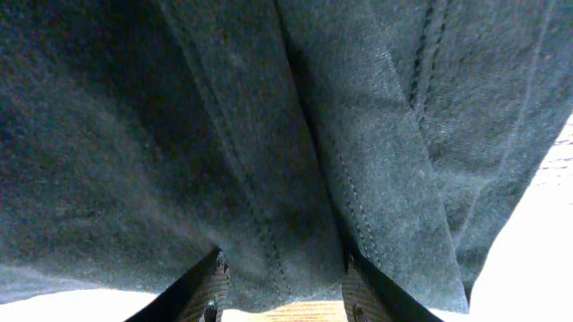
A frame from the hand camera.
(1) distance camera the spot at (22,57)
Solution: Its depth is about 6.8 centimeters.
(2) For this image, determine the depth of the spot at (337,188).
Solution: Its depth is about 8.5 centimeters.
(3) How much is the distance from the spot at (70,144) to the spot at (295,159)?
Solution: Looks like 6.4 centimeters.
